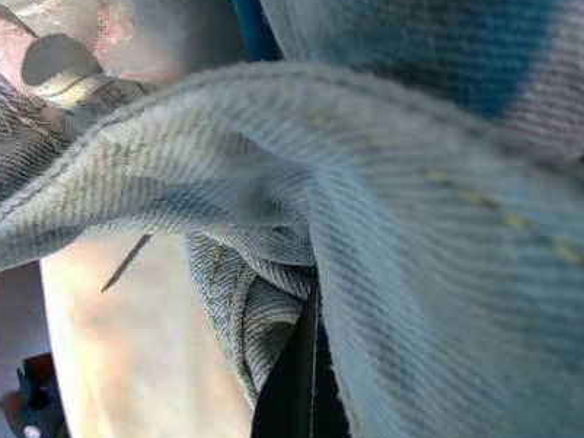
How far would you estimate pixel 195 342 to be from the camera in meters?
0.314

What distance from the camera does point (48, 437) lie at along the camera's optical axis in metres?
0.390

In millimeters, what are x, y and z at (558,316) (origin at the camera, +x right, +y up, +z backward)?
(23, -8, -49)

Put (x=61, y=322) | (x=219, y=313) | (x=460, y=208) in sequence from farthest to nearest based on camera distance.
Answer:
1. (x=61, y=322)
2. (x=219, y=313)
3. (x=460, y=208)

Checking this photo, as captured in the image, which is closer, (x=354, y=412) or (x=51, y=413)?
(x=354, y=412)

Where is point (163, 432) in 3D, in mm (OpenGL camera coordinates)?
(-66, -110, -310)

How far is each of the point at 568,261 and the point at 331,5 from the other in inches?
1.28

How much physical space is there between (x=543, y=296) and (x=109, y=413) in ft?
1.018

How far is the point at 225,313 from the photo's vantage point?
110 millimetres

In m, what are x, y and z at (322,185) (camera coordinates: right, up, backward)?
(0.003, 0.003, -0.060)

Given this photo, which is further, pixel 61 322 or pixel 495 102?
pixel 61 322

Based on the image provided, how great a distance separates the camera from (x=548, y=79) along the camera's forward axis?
5.3cm

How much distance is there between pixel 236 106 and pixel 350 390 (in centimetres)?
3.1

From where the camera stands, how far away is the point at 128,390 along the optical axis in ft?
1.042

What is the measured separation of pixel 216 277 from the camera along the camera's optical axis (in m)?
0.112

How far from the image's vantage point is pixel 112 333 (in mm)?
323

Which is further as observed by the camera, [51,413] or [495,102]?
[51,413]

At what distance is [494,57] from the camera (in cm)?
5.3

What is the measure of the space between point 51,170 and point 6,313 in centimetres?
40.4

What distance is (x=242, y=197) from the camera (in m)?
0.071

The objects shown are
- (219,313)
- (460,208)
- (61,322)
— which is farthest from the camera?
(61,322)

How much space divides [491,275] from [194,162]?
3.3 cm
